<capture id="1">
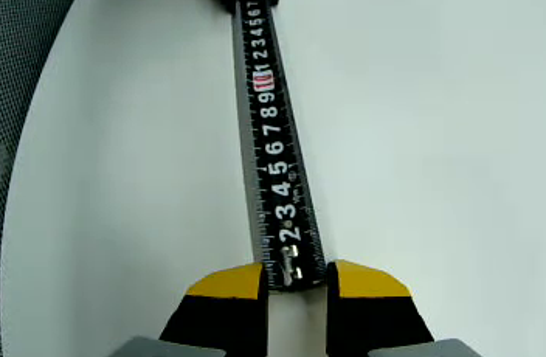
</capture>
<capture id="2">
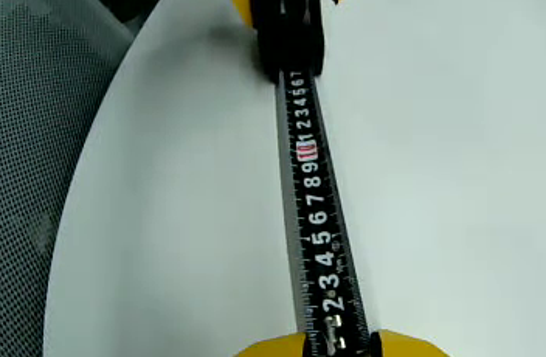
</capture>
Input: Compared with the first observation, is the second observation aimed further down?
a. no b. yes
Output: a
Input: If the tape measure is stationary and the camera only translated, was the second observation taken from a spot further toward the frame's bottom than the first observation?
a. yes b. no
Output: b
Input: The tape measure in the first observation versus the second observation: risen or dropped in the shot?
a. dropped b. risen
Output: b
